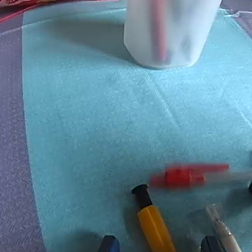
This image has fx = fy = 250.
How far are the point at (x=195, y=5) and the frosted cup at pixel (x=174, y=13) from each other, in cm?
1.6 centimeters

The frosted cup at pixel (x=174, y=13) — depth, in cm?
17.0 centimeters

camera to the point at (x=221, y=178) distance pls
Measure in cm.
14.9 centimeters

